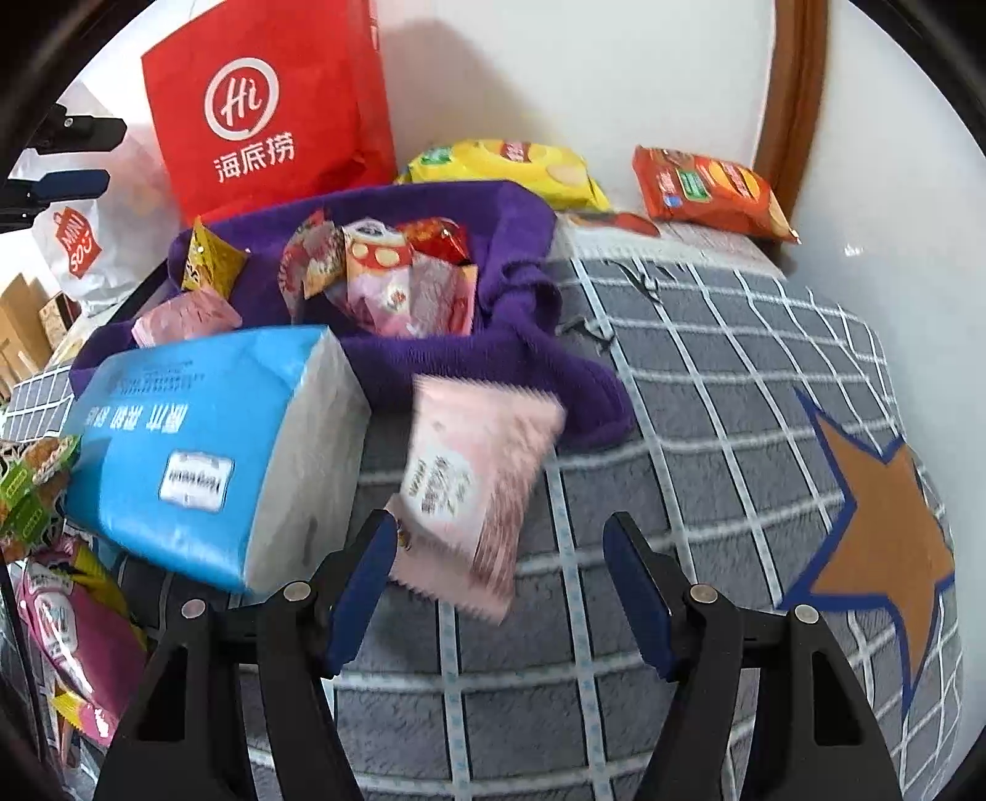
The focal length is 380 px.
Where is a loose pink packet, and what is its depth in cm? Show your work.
Position in the image: (475, 474)
Endpoints: (432, 597), (494, 384)
Span in the image = √((494 − 432)² + (597 − 384)²) = 222 px
True span ≈ 7.6 cm
Distance from the camera = focal length × true span ÷ span in the image = 380 × 7.6 ÷ 222 = 13.0 cm
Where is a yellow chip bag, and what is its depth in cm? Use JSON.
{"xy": [518, 166], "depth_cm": 28.1}
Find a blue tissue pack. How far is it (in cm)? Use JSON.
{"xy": [203, 443], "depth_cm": 8.1}
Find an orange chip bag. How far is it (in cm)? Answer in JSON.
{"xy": [708, 183], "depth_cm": 29.2}
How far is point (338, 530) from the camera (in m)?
0.119
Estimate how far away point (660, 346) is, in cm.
18.3
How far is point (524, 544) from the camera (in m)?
0.127
